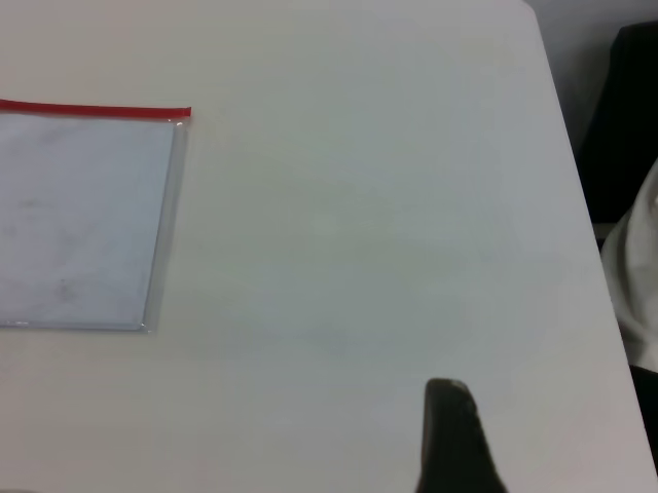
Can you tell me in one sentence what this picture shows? A pale tabletop seen from above has a flat, clear-edged pouch with a red strip along its top at the left, and a dark gripper finger pokes in at the bottom.
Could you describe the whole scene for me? A mostly bare, pale, slightly shiny tabletop fills most of the view, with a flat greyish pouch with a red top edge lying on the left side. A black finger, likely the gripper's, reaches up from the bottom edge. Past the table's right edge there are black shapes and some pale material.
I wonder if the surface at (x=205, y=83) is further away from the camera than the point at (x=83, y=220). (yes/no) Yes
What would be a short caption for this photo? Red-topped pouch on a pale table
